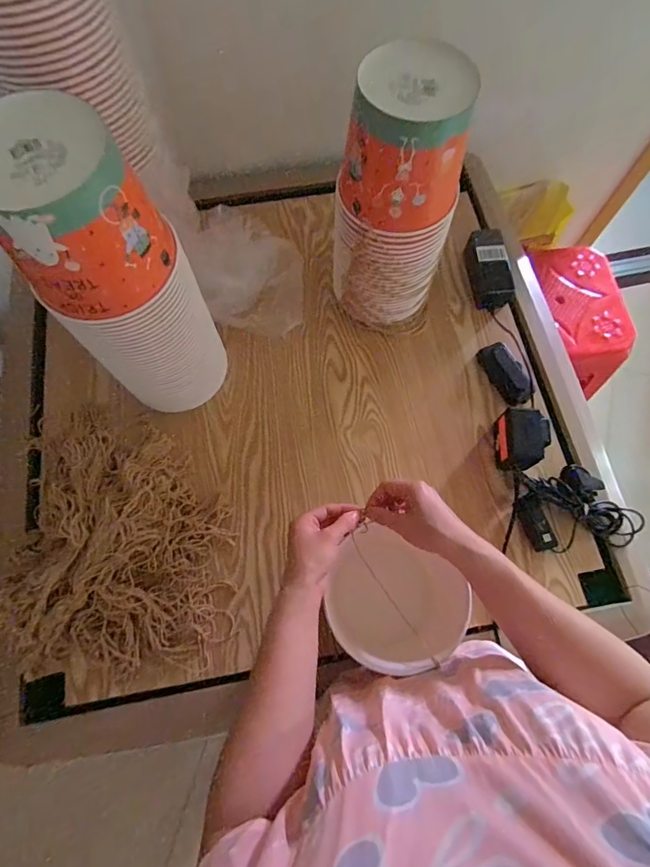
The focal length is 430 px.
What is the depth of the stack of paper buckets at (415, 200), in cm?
60.8
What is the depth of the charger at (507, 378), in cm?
69.8
